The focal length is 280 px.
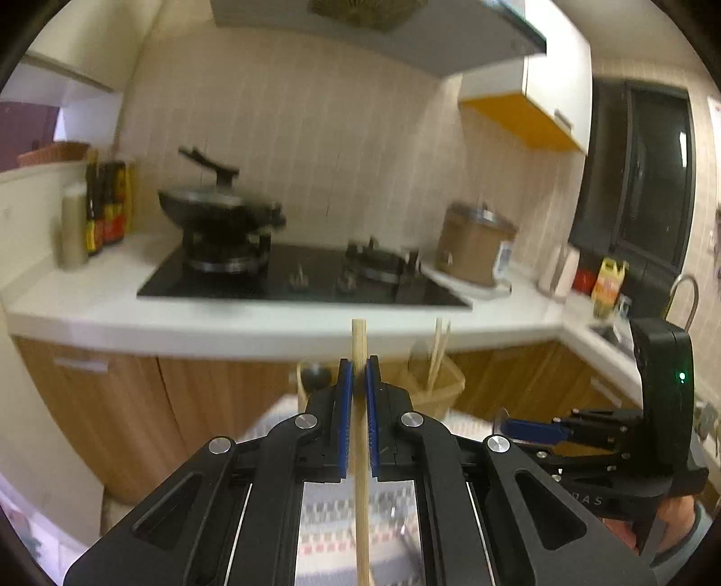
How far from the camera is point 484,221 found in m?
0.763

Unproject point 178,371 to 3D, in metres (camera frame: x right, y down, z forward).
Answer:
(-0.300, 0.120, 0.376)

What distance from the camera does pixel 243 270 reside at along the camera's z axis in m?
0.561

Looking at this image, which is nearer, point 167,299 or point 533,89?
point 167,299

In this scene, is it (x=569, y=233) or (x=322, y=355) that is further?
(x=569, y=233)

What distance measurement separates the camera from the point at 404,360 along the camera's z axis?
336 mm

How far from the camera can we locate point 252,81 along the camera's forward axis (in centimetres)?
63.5

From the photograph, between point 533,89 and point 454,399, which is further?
point 533,89

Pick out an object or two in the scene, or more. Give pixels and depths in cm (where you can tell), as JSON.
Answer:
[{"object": "wok", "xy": [216, 208], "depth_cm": 44.2}, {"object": "sink tap", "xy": [696, 292]}, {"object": "white kitchen counter", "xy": [270, 320], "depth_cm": 41.1}, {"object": "pale wooden chopstick", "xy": [359, 446]}, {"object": "brown cooker", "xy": [475, 243], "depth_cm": 80.1}]

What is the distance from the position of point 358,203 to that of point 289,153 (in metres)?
0.301

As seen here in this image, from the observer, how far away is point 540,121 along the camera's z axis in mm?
740

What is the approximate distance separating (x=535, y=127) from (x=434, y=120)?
1.464ft

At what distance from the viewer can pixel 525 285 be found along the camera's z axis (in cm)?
106.9

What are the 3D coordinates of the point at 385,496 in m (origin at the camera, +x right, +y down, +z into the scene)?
(0.031, 0.252, 0.286)

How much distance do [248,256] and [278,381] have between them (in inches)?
12.18

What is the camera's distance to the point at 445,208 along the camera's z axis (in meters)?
1.073

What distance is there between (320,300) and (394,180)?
0.659 metres

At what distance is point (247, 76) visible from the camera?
621 millimetres
